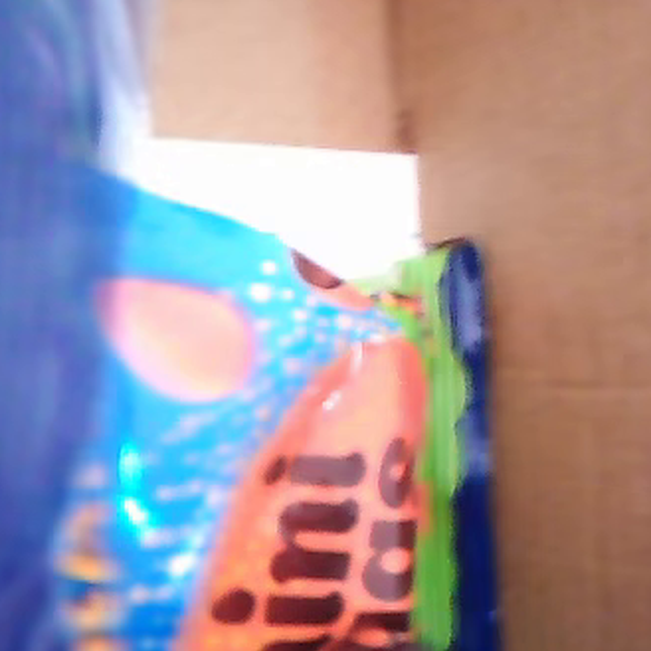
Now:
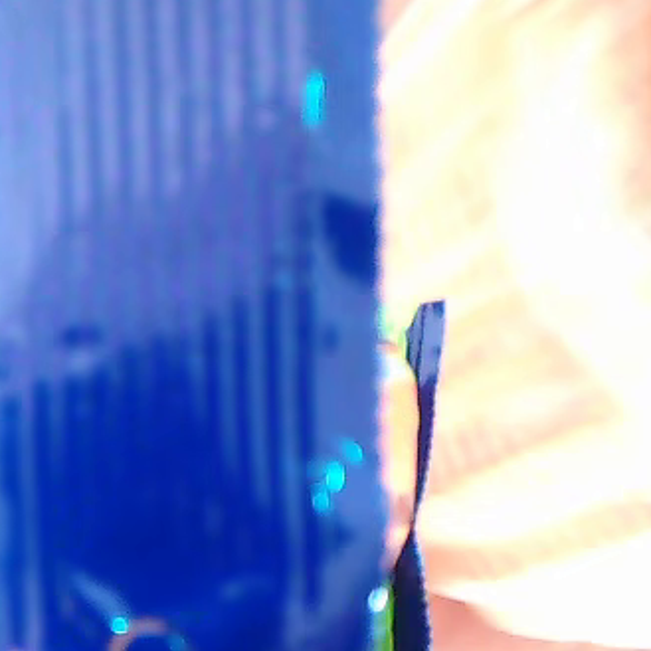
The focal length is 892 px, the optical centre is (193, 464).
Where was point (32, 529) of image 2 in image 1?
moved
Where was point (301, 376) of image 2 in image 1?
moved
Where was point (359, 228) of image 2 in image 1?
moved
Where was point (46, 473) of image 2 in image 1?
moved
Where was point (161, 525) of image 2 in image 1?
moved
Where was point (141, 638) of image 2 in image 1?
moved
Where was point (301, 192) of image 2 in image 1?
moved
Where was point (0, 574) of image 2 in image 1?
moved
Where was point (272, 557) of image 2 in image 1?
moved
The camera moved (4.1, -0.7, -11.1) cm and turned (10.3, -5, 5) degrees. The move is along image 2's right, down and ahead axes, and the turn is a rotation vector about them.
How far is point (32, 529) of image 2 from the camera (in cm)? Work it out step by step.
Same point in image 1: it moved, so can't triangulate
Depth: about 6.2 cm
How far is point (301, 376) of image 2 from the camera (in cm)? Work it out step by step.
Same point in image 1: it moved, so can't triangulate
Depth: about 6.3 cm
